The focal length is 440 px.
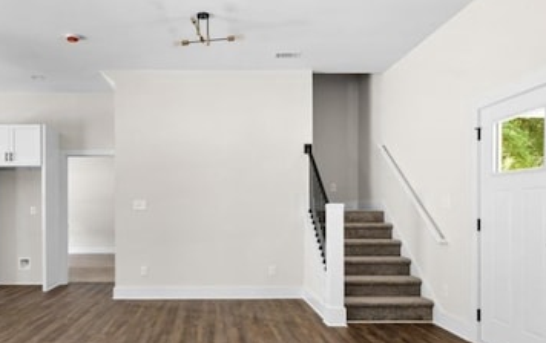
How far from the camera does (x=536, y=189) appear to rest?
3680 millimetres

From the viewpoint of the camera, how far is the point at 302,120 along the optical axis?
631cm

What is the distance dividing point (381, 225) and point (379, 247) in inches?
16.2

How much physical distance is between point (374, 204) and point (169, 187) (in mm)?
3095

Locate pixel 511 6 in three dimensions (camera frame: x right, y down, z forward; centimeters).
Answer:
(189, -132, 395)

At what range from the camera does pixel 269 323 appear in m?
4.75

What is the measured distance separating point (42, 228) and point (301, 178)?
4.23 metres

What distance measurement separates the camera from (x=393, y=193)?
6.29 m

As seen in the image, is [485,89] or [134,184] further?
[134,184]

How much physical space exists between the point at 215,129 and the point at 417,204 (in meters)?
2.77

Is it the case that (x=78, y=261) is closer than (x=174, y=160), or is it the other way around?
(x=174, y=160)

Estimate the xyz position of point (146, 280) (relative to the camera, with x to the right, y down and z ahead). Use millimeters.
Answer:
(-1766, 1519, 5832)

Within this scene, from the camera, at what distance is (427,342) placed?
14.1 feet

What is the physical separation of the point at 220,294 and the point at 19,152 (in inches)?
148

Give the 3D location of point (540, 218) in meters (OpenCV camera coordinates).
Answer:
(1.99, 0.37, 3.62)

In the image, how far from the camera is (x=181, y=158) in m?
6.05

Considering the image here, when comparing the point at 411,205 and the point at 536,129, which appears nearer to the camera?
the point at 536,129

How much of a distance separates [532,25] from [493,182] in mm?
1312

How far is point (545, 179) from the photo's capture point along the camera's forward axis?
3.57 metres

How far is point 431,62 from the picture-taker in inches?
207

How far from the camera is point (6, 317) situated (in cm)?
464

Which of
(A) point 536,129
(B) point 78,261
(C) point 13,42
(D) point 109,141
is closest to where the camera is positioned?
(A) point 536,129

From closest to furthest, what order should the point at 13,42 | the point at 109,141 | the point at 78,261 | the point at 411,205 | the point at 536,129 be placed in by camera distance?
the point at 536,129 → the point at 13,42 → the point at 411,205 → the point at 109,141 → the point at 78,261
